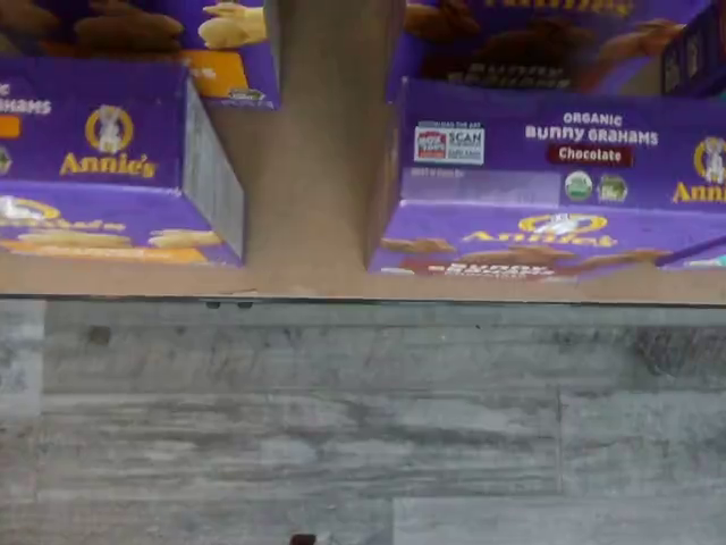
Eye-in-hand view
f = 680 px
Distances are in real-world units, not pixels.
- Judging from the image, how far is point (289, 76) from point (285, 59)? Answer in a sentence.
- The distance separating point (289, 76) and point (285, 59) is roughly 12mm.
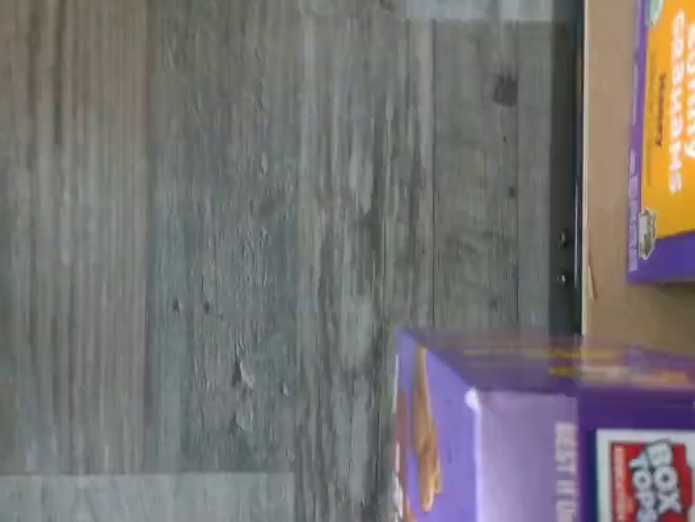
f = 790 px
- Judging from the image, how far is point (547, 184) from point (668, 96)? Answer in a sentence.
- The distance separating point (547, 184) and point (668, 96) is roughly 117mm.
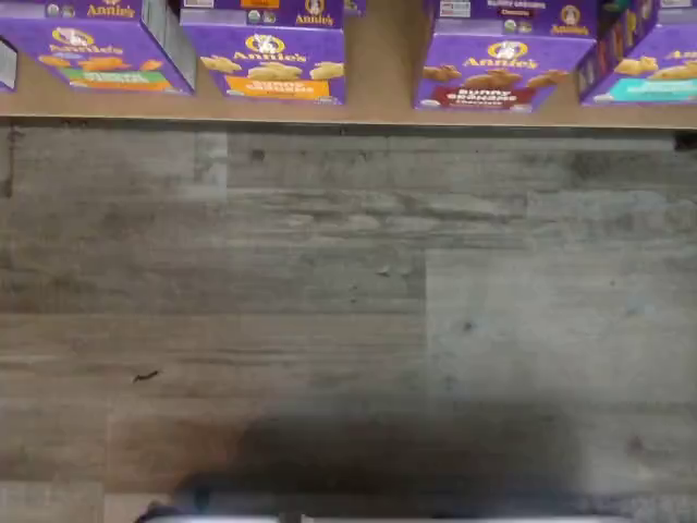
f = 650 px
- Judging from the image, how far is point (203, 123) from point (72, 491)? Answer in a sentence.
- The distance separating point (203, 123) and point (72, 491) is roughly 472mm.
